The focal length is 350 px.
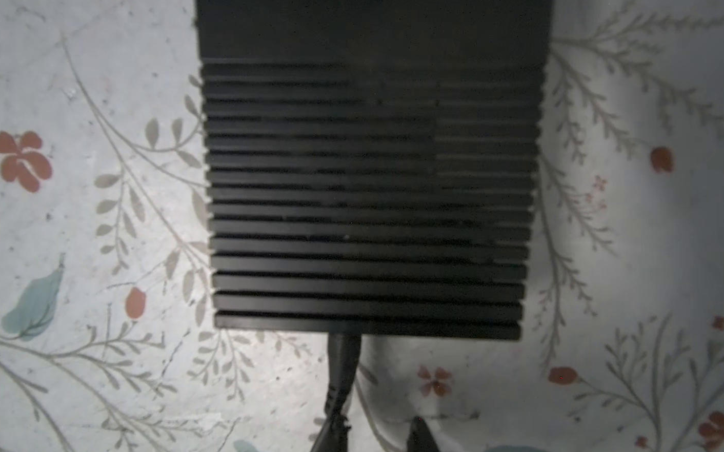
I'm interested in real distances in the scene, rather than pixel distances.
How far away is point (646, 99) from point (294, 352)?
0.378ft

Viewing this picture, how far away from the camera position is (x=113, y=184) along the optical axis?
10.1 centimetres

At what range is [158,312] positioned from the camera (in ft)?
0.349

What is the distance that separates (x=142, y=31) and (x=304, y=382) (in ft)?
0.331

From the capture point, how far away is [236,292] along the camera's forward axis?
0.075 metres

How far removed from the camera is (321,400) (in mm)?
106

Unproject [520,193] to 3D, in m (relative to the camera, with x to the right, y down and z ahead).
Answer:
(0.031, -0.006, 0.067)

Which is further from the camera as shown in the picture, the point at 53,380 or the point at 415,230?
the point at 53,380

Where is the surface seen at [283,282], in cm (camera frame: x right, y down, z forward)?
(-1.6, 1.1, 7.3)

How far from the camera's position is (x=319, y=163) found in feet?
0.230

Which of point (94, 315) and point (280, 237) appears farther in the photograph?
point (94, 315)

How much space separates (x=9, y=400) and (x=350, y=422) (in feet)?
0.367

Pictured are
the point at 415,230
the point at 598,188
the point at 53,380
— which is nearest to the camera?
the point at 415,230

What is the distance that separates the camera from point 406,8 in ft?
0.218

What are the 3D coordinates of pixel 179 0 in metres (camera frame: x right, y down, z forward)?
(-0.046, -0.053, 0.092)

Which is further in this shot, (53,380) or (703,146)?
(53,380)

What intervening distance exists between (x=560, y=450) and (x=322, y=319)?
0.293ft

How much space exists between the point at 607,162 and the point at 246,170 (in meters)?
0.089

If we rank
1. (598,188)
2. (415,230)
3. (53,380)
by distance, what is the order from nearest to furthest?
1. (415,230)
2. (598,188)
3. (53,380)

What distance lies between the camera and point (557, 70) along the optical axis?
86 millimetres

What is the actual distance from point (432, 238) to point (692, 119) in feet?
0.247

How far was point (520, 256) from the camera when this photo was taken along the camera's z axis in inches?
2.68

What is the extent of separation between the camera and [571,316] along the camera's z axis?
0.096 metres
